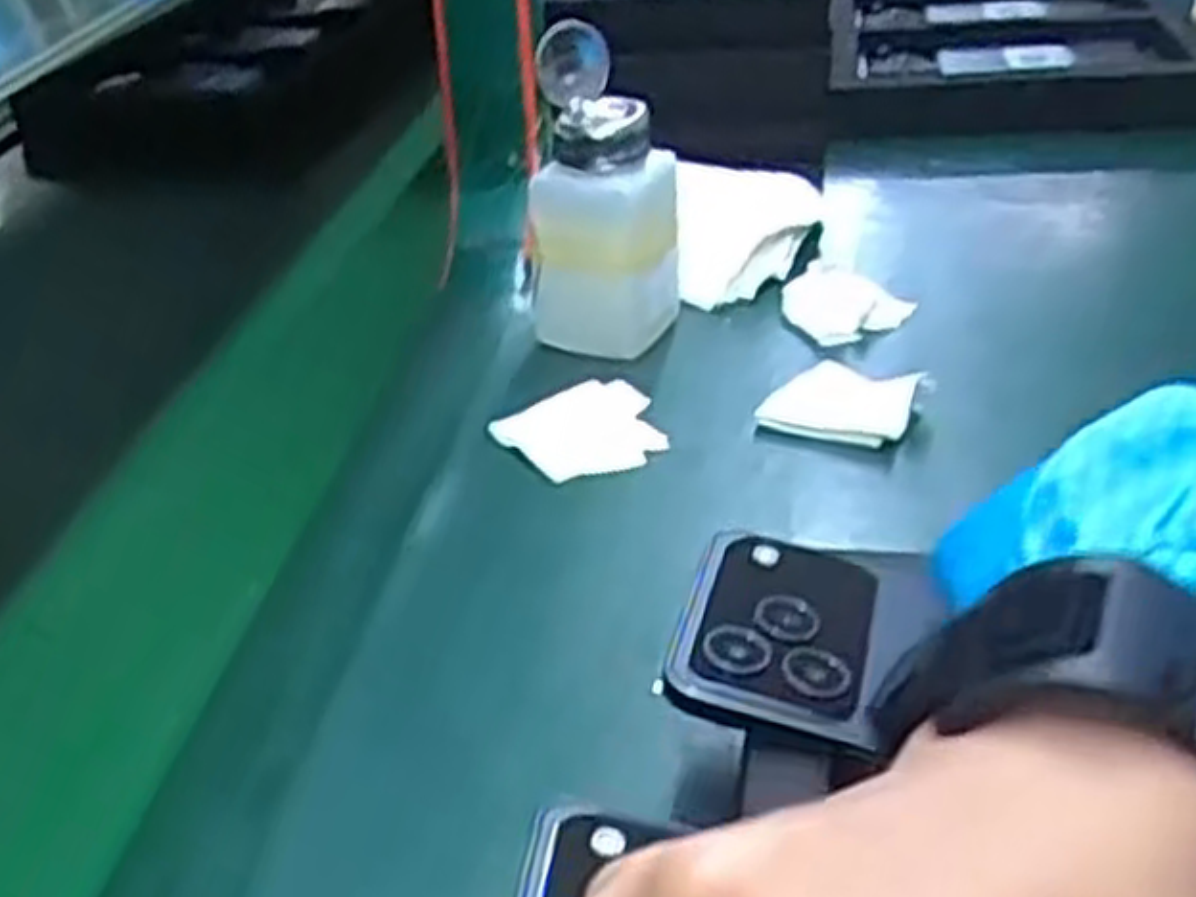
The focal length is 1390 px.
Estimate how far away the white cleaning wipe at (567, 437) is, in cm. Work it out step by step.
Edges: (522, 457), (650, 400)
Actual size: about 5.7 cm
Size in pixels = sqrt((650 - 522)^2 + (457 - 400)^2) = 140 px
Depth = focal length * actual size / size in pixels = 1390 * 5.7 / 140 = 56.6 cm
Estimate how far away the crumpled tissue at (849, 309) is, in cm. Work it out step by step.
Edges: (795, 277), (895, 330)
Actual size: about 5.0 cm
Size in pixels = sqrt((895 - 795)^2 + (330 - 277)^2) = 113 px
Depth = focal length * actual size / size in pixels = 1390 * 5.0 / 113 = 61.5 cm
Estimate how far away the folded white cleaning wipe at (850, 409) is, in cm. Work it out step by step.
Edges: (766, 397), (913, 418)
Actual size: about 5.8 cm
Size in pixels = sqrt((913 - 766)^2 + (418 - 397)^2) = 148 px
Depth = focal length * actual size / size in pixels = 1390 * 5.8 / 148 = 54.5 cm
